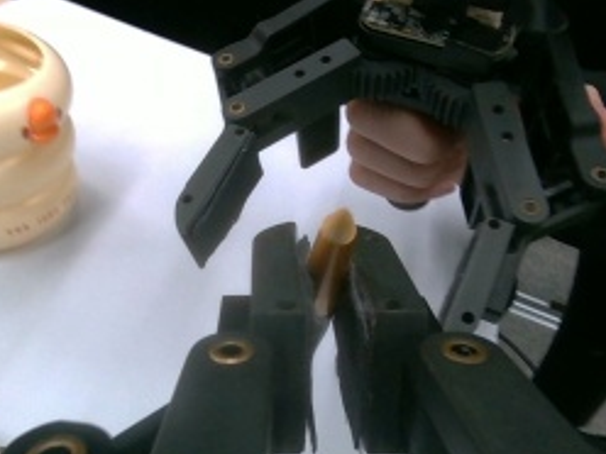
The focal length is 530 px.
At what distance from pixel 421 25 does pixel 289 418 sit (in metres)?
0.143

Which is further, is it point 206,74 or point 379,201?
point 206,74

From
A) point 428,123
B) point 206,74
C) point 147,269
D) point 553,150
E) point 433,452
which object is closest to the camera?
point 433,452

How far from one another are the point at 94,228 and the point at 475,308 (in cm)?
25.7

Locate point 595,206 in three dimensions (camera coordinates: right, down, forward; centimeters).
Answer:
(8.2, -0.6, 15.5)

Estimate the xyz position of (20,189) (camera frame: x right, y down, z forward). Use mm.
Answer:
(-147, -20, 266)

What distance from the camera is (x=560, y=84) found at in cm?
16.2

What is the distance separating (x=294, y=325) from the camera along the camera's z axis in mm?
74

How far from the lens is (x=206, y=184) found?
0.149m

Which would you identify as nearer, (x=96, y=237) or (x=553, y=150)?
(x=553, y=150)

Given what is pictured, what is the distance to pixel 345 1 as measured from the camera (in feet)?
0.619

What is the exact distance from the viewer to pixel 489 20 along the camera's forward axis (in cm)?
17.5

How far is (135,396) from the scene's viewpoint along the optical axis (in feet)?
0.830

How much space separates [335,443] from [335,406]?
20 mm

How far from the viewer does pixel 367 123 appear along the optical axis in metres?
0.220

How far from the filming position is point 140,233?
0.328 m

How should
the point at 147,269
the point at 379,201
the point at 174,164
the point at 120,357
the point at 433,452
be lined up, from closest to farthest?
1. the point at 433,452
2. the point at 120,357
3. the point at 147,269
4. the point at 174,164
5. the point at 379,201

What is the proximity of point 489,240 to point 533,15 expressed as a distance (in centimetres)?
8.2

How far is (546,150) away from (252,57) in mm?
97

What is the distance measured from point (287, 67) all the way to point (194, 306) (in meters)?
0.162

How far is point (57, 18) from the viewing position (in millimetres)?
488

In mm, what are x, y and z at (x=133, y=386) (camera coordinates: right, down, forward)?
(-84, 79, 256)

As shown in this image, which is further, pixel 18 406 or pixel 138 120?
pixel 138 120
